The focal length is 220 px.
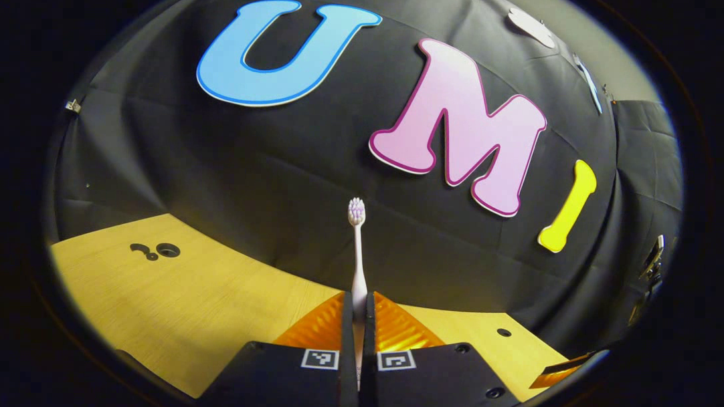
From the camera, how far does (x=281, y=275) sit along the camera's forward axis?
1.356ft

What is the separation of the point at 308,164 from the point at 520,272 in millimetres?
571

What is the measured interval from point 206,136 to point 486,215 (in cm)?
56.8

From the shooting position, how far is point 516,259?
1.309 feet

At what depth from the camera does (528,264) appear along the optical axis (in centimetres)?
40.9

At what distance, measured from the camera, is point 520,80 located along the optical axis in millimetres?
286

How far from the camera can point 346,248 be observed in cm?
39.6

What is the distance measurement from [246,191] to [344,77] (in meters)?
0.28

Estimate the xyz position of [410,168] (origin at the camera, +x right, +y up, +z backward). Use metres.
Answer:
(0.079, 0.064, -0.337)

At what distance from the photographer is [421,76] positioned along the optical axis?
28.6 cm

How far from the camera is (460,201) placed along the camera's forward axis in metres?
0.36

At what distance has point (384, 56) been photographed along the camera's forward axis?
27.5 centimetres

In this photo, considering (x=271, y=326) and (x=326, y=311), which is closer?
(x=326, y=311)

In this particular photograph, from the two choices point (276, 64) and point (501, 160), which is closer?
point (276, 64)

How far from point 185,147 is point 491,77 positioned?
2.038ft

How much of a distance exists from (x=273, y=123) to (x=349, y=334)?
34.3 centimetres

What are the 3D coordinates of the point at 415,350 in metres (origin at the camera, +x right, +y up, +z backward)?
(0.020, -0.064, -0.062)

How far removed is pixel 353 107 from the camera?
30.5cm

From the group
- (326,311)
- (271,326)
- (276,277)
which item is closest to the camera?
(326,311)

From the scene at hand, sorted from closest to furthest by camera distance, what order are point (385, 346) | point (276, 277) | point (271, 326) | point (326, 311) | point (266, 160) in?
point (385, 346) → point (326, 311) → point (271, 326) → point (266, 160) → point (276, 277)

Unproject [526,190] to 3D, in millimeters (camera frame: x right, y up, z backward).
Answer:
(344, 30, -353)

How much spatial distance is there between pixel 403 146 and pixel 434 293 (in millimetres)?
376
